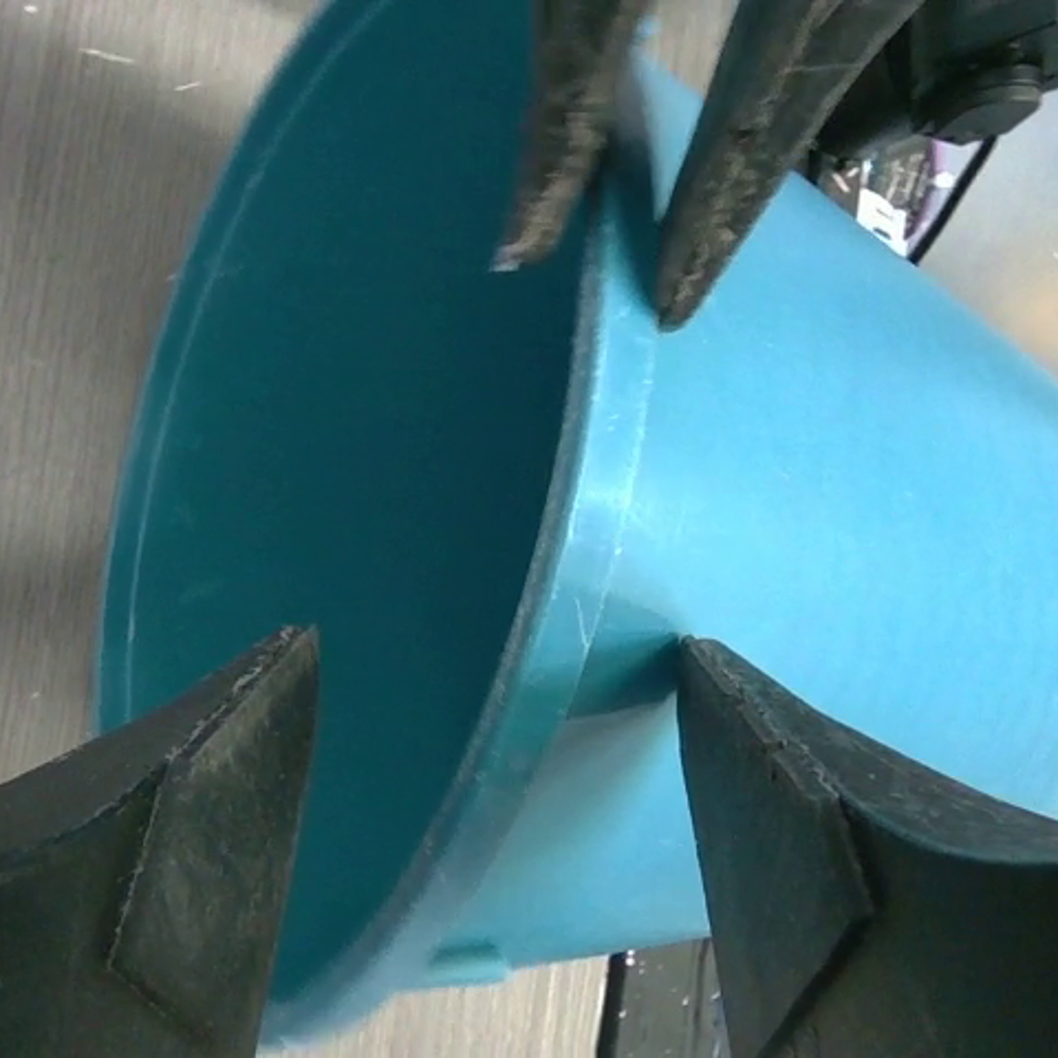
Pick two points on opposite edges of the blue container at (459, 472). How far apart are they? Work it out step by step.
Actual size: about 22.7 cm
Edge pixels: (109, 574), (1003, 342)
Apparent size = sqrt((1003 - 109)^2 + (574 - 342)^2) = 924 px
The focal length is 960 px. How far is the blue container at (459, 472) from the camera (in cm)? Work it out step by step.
Depth = focal length * actual size / apparent size = 960 * 22.7 / 924 = 23.6 cm
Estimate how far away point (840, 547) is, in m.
0.16
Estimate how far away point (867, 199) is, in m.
0.50
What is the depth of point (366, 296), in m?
0.25
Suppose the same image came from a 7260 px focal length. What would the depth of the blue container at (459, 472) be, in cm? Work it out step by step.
Depth = focal length * actual size / apparent size = 7260 * 22.7 / 924 = 178.4 cm
